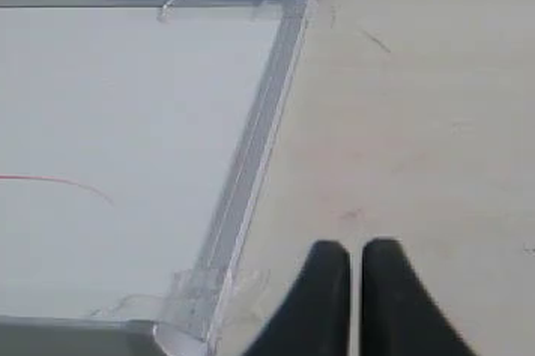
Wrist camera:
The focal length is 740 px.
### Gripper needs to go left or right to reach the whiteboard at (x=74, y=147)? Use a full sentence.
In this image, the whiteboard sits on the gripper's left.

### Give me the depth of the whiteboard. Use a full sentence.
The distance from the camera to the whiteboard is 42.2 centimetres.

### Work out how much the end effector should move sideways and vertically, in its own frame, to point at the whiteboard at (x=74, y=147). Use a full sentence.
The alignment correction needed for the whiteboard at (x=74, y=147) in the gripper's own frame is 16.1 centimetres to the left and 10.4 centimetres down.

